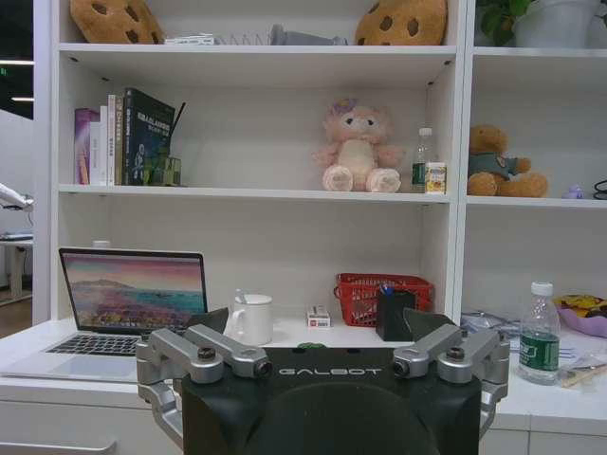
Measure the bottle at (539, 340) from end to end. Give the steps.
Physical size ≈ 17.7 cm
Edge pixels: (539, 282), (539, 383)
Size in the image = 383 − 282 = 101 px
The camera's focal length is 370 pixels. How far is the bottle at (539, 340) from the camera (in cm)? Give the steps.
Distance from the camera = focal length × physical size ÷ size in the image = 370 × 17.7 ÷ 101 = 64.8 cm
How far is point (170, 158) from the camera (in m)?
1.020
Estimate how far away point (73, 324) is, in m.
0.909
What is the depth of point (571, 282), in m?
1.097
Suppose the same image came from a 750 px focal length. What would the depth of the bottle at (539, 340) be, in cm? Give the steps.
Distance from the camera = focal length × physical size ÷ size in the image = 750 × 17.7 ÷ 101 = 131.4 cm
